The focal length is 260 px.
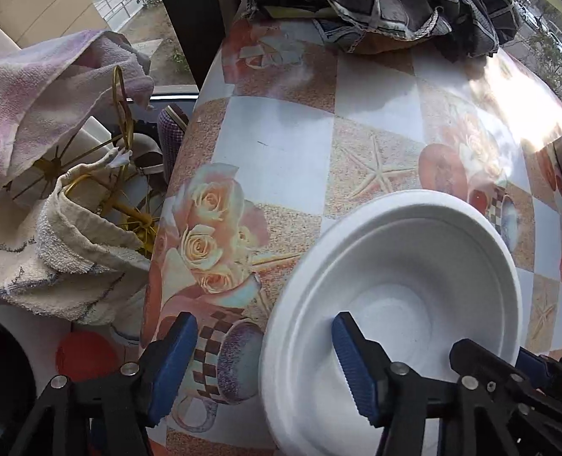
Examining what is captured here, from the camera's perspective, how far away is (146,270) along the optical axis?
9.19 inches

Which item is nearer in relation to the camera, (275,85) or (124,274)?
(275,85)

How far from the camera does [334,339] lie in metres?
0.10

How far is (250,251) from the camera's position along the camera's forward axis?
0.397 feet

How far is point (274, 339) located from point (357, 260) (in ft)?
0.16

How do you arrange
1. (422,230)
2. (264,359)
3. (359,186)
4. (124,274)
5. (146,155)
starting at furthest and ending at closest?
(146,155) > (124,274) > (359,186) > (422,230) > (264,359)

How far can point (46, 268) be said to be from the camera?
0.14 metres

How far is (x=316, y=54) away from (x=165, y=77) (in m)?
1.17

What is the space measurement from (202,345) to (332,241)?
7.9cm

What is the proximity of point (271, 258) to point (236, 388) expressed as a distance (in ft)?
0.22

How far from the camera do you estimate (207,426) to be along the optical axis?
0.10 m

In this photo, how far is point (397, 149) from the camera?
0.14 m

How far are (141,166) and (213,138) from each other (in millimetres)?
476

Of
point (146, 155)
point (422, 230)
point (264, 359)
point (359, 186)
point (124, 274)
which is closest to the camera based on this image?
point (264, 359)

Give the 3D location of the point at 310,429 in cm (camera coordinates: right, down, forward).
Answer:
(1.3, 7.6, 7.8)

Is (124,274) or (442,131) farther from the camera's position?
(124,274)

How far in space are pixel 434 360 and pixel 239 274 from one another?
0.12m

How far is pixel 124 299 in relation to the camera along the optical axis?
269 mm

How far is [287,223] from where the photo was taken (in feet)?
0.41

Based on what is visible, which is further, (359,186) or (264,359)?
(359,186)

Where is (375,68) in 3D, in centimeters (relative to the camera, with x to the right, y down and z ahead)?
(7.0, -11.8, 15.5)

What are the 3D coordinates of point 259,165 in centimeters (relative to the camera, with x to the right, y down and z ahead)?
(-1.1, -3.2, 13.1)

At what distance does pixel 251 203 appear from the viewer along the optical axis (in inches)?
4.94
